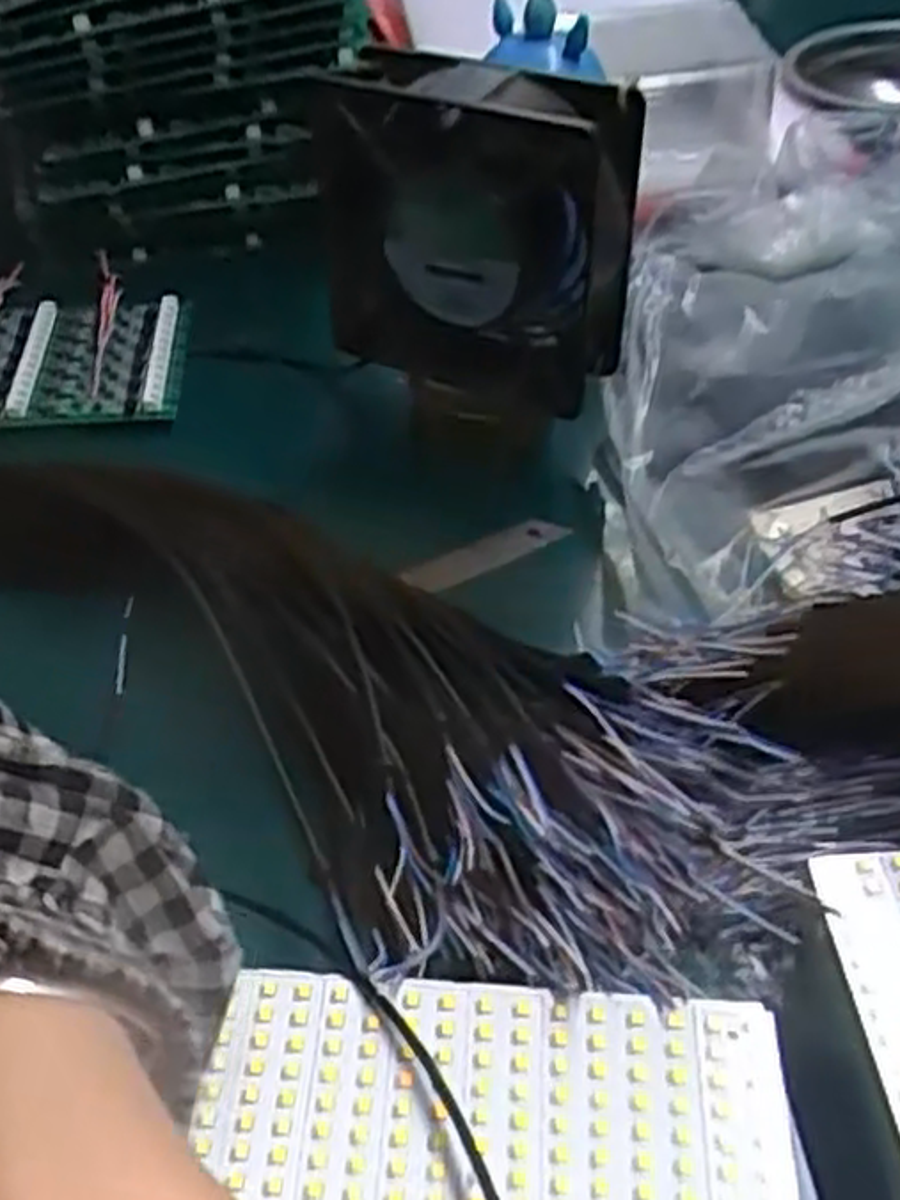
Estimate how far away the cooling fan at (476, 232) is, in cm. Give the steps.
Endpoints: (480, 61), (482, 398)
Real size: about 13.3 cm
Size in the image = sqrt((482 - 480)^2 + (398 - 61)^2) = 337 px
Focal length: about 1200 px
Depth = focal length * real size / size in the image = 1200 * 13.3 / 337 = 47.4 cm
